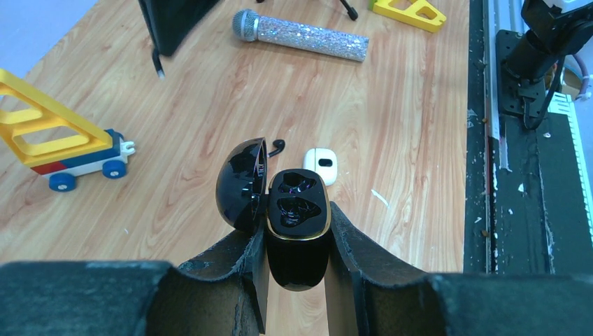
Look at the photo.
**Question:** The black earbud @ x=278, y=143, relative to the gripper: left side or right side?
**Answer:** For the black earbud @ x=278, y=143, it's left.

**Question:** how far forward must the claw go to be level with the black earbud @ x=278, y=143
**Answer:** Approximately 22cm.

